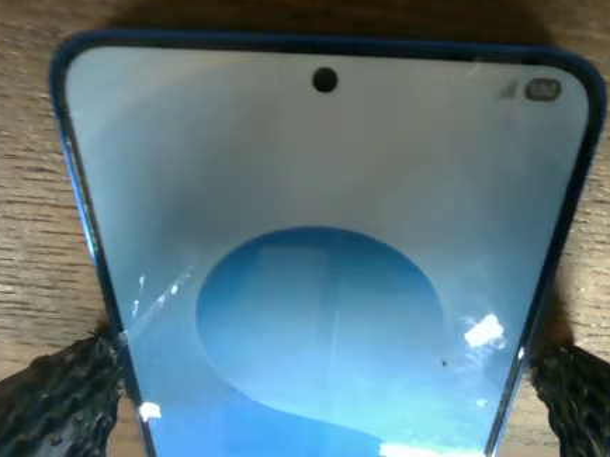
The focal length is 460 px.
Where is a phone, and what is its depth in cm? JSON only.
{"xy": [328, 180], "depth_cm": 6.6}
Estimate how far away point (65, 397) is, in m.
0.078
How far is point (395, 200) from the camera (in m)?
0.068
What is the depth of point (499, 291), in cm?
7.6
